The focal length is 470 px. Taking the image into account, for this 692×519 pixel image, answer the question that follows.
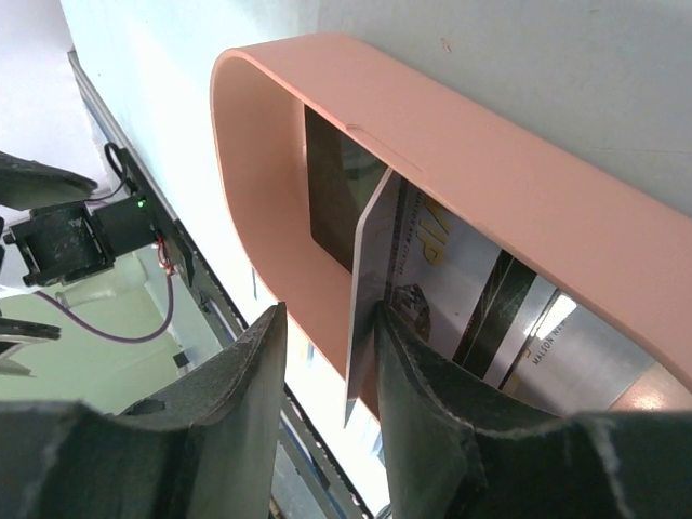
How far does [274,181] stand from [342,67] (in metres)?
0.079

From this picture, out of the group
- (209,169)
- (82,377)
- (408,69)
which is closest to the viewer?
(408,69)

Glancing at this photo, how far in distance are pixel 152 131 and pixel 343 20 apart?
1.112ft

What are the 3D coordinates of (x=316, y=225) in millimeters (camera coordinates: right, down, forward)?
(-13, -15, 209)

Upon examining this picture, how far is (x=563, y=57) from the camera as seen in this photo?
0.105 m

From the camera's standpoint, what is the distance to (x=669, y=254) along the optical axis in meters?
0.083

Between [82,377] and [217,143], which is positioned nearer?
[217,143]

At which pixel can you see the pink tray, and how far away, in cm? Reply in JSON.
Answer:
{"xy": [521, 184], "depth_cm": 9.4}

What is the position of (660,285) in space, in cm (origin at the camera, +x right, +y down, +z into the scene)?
(5.2, 0.4, 7.8)

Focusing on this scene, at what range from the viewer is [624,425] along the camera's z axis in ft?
0.106

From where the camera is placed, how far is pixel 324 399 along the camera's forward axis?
34.0 cm

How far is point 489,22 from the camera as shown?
0.116 meters

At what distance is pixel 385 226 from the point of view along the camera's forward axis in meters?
0.130

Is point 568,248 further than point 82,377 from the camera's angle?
No

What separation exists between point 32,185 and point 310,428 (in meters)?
0.304

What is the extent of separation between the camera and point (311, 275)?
0.667 ft

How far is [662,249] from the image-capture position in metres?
0.084

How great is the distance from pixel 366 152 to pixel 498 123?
2.07 inches
